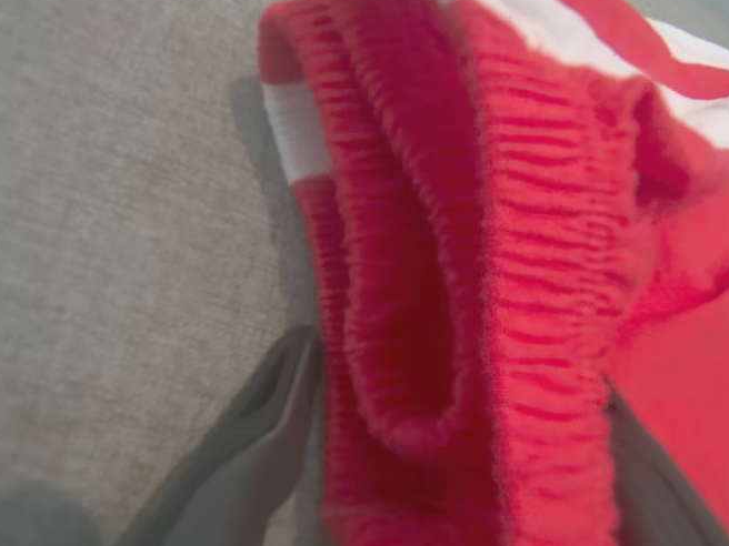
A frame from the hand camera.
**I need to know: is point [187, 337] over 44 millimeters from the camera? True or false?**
True.

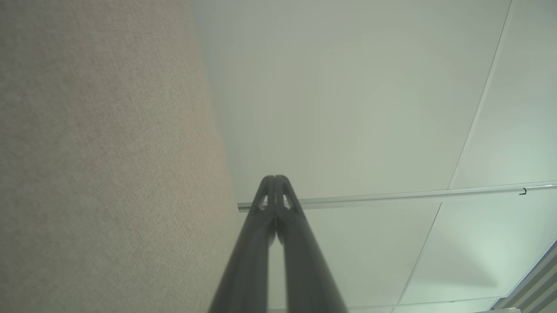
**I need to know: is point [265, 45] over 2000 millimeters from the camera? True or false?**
False.

